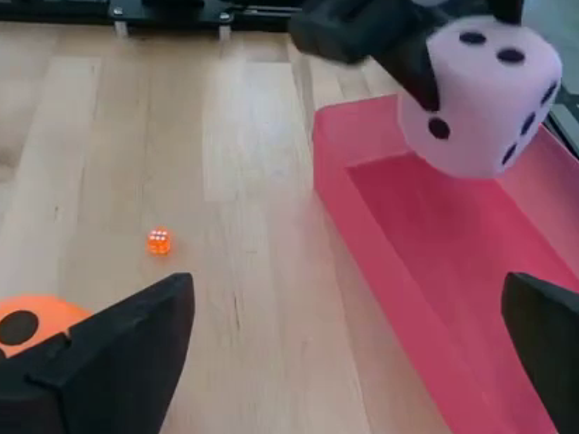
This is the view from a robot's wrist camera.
Does dragging the pale pink die at (496, 62) leftward take it away from the middle of the image?
no
Pushing the pale pink die at (496, 62) in a straight line until it touches the orange die at (159, 238): which way does the pale pink die at (496, 62) travel in the camera's view, left or right?
left
Swinging the camera right or left: which one points it more away from the orange die at (159, 238)?
right
If arms enter from the left and right edges of the photo and the nearer arm always does the grasp, should the right arm take the pink-red tray at (440, 232)?
yes
If the robot turns its camera a little to the right, does the pink-red tray at (440, 232) move toward the middle of the view?
yes
Rejecting the object shown lower in the frame, which of the orange die at (159, 238) or the pale pink die at (496, 62) would be chosen?
the pale pink die
